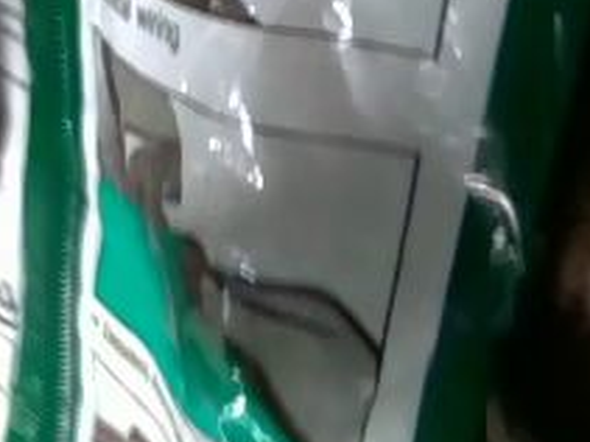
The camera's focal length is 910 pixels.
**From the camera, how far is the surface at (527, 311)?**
The camera sees the surface at (527, 311) at a depth of 92 millimetres.

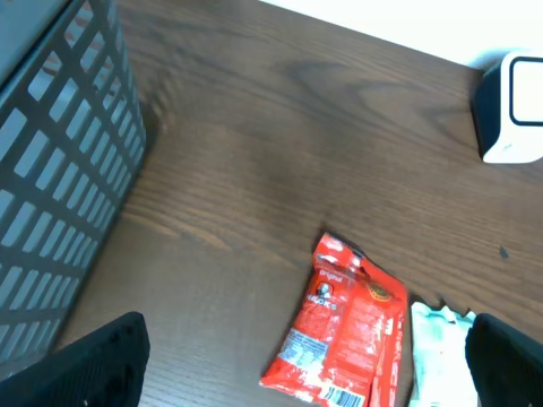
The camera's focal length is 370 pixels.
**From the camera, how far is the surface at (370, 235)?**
The camera sees the surface at (370, 235) at a depth of 434 millimetres.

